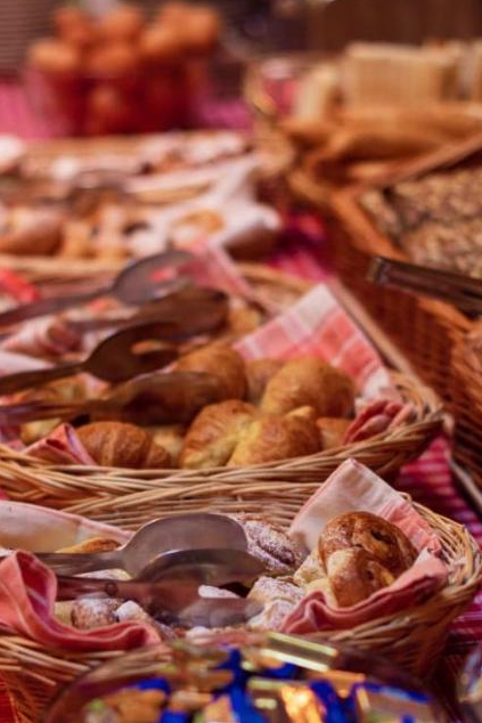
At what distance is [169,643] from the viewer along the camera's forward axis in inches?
38.0

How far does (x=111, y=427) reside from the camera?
133cm

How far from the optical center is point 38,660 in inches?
39.6

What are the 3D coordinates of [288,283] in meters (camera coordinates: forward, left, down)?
(1.70, -0.05, -0.08)

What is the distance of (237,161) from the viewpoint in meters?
2.15

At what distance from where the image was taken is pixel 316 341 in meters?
1.51

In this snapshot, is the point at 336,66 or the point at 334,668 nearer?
the point at 334,668

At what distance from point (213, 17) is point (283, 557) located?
1.60 metres

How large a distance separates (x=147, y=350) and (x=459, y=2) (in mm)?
1278

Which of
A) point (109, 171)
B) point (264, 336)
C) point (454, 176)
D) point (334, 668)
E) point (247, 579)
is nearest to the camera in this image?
point (334, 668)

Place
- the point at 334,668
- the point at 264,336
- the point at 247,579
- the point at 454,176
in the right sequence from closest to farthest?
1. the point at 334,668
2. the point at 247,579
3. the point at 264,336
4. the point at 454,176

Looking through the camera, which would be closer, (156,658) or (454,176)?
(156,658)

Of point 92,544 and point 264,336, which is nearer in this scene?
point 92,544

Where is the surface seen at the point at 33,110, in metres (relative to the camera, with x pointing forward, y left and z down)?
(2.67, 0.34, -0.41)

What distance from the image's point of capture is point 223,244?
1943 millimetres

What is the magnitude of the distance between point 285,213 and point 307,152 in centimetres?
9

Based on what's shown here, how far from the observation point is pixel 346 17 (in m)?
2.54

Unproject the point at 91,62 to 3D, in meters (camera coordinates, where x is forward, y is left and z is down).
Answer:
(2.48, 0.23, -0.45)

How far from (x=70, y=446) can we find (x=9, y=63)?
1803mm

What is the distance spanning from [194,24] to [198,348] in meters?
1.15

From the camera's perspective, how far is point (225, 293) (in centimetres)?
161

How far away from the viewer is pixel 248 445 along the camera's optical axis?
1306 mm

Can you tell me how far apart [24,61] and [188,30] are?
1.75ft
